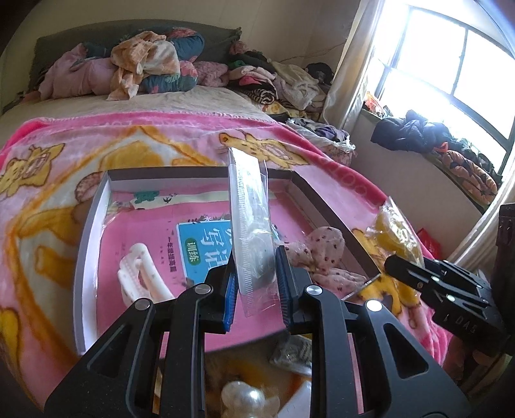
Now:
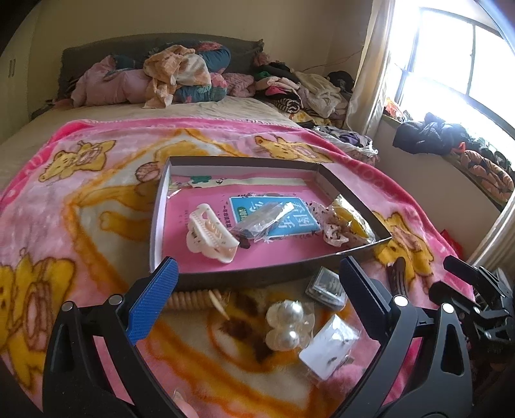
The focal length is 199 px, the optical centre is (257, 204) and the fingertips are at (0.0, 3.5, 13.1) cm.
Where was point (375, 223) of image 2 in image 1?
[361, 254]
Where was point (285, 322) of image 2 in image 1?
[242, 411]
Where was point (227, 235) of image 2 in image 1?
[165, 295]
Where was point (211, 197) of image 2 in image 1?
[155, 223]
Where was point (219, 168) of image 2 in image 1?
[168, 181]
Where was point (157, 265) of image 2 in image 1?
[87, 337]
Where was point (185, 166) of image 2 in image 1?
[127, 181]
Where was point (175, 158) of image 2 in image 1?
[114, 171]
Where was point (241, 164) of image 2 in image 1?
[195, 175]
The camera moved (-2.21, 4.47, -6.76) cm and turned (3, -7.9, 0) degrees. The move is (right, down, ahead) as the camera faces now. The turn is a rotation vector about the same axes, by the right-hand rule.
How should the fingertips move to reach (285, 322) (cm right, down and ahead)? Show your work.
Same point in image 1: (242, 411)
Lens distortion: too large to triangulate
Estimated depth: about 13.3 cm
Right of the camera: about 2.2 cm
Down from the camera: about 9.1 cm
From the fingertips = (right, down, depth) - fingertips = (2.2, 9.1, 13.3) - (0.0, 3.5, 13.1) = (2.2, 5.6, 0.2) cm
Between the fingers? no
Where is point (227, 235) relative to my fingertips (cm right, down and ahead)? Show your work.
Same point in image 1: (165, 295)
Lens distortion: too large to triangulate
Estimated depth: about 20.1 cm
Right of the camera = (x - centre x) * depth / focal length = (227 - 257) * 20.1 / 199 = -3.0 cm
Down from the camera = (y - centre y) * depth / focal length = (235 - 204) * 20.1 / 199 = 3.1 cm
From the fingertips = (right, down, depth) - fingertips = (-3.0, 3.1, 20.1) - (0.0, 3.5, 13.1) = (-3.0, -0.4, 7.0) cm
Between the fingers? no
